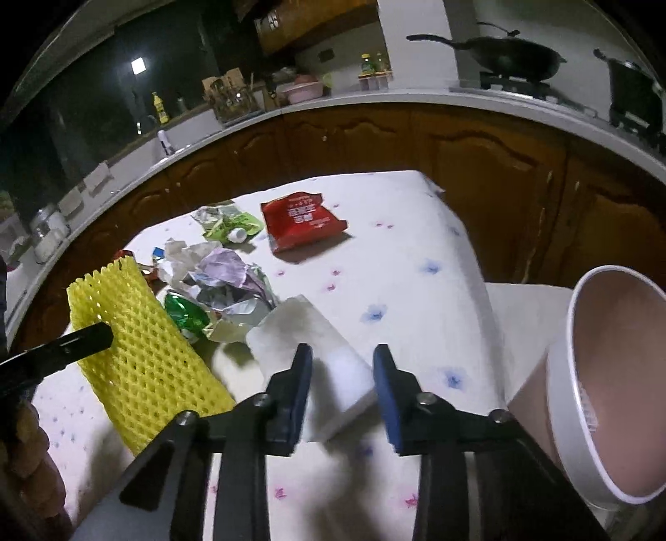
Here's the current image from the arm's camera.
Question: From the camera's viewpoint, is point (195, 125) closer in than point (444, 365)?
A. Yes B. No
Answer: B

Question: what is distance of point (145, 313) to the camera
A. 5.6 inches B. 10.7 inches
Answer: A

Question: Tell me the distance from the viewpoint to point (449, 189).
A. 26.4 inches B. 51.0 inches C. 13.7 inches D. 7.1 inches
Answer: A

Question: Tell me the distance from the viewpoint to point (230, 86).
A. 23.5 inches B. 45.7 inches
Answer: B

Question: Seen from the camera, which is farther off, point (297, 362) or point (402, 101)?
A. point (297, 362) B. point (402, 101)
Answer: B

